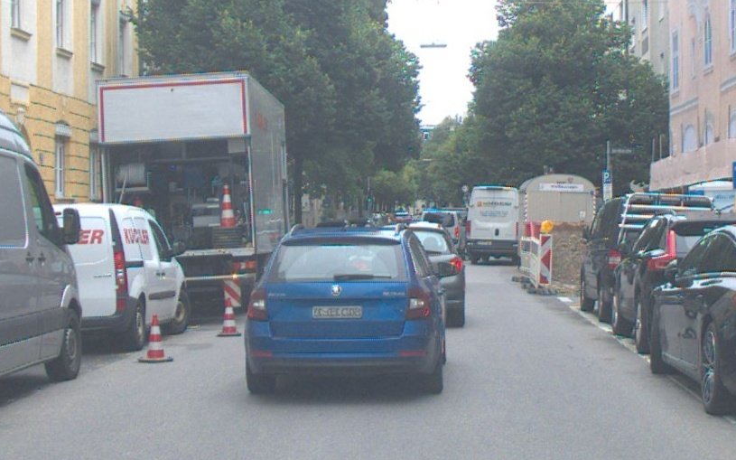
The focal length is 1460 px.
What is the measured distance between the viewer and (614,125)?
191 feet

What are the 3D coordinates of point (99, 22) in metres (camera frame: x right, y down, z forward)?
(-7.90, -5.83, 43.14)

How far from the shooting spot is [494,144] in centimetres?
5820

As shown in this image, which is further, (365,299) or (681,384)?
(681,384)

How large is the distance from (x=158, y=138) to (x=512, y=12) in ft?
123

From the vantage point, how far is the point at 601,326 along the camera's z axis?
71.4 feet

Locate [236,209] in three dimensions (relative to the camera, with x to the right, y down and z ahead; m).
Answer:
(-2.18, -0.33, 24.21)

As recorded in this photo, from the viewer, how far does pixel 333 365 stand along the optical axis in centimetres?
1199

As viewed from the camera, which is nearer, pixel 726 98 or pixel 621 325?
pixel 621 325

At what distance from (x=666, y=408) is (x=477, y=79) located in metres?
48.1

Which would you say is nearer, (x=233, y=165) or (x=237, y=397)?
(x=237, y=397)

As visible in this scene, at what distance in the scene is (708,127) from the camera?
3916cm

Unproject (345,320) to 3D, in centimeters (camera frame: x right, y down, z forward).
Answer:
(-19, 71, 1206)

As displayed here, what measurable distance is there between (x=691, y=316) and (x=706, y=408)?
3.77 ft

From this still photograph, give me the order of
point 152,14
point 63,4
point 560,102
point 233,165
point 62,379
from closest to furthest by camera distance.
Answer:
point 62,379, point 233,165, point 63,4, point 152,14, point 560,102

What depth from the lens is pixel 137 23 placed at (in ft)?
143

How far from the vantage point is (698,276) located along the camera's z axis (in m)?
13.4

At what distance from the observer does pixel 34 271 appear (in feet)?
43.1

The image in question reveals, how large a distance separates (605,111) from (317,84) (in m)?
19.6

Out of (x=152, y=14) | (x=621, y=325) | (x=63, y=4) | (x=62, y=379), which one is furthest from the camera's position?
(x=152, y=14)

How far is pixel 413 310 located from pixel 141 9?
3238 centimetres

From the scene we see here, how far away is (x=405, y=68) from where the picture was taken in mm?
54180

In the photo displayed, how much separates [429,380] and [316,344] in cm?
126
